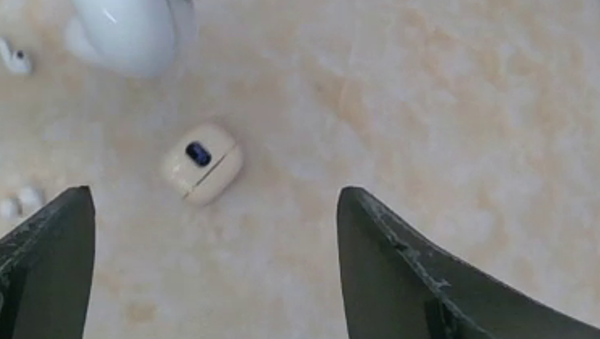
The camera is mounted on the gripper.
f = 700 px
depth of the spot at pixel 442,213
No need to be exact. 538 millimetres
Which is farther away in this picture, the spot at pixel 263,184 or the spot at pixel 389,263? the spot at pixel 263,184
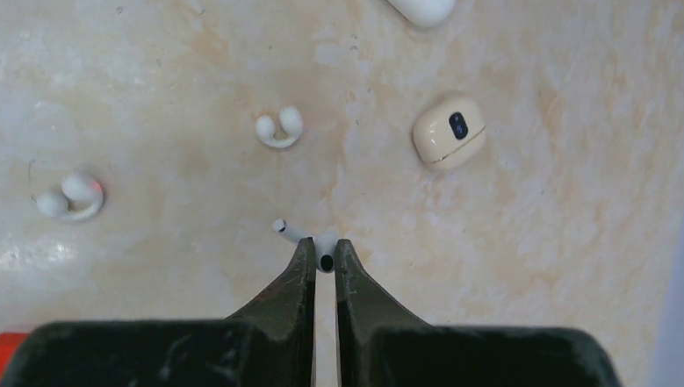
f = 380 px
depth of the spot at pixel 400,210
No need to be exact. 277 millimetres
Which is farther away in this picture, the spot at pixel 115,100 or the spot at pixel 269,275? the spot at pixel 269,275
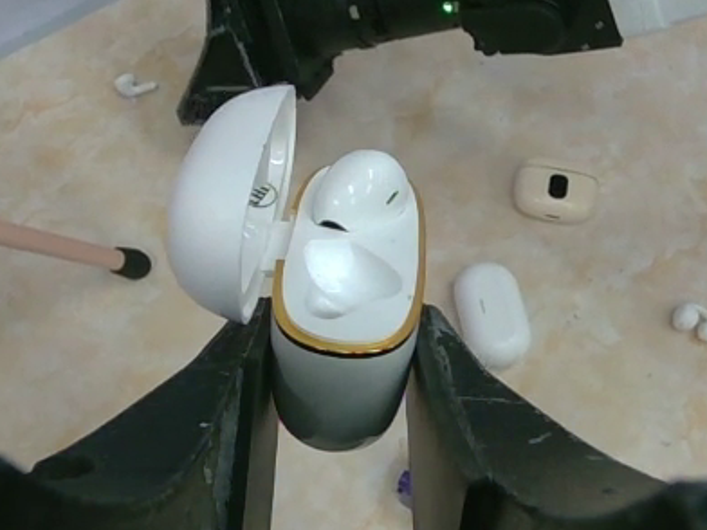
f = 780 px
depth of the spot at pixel 471,56
No need to be exact. 597 millimetres
Which is farther away in this picture, the spot at pixel 91,390 or the spot at pixel 684,128? the spot at pixel 684,128
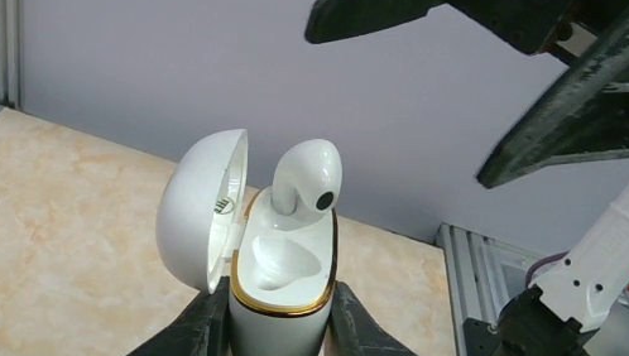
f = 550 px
depth of the spot at pixel 470,232
No need to be exact. 913 millimetres
Which is farther away in this picture, the spot at pixel 134,5 or the spot at pixel 360,349? the spot at pixel 134,5
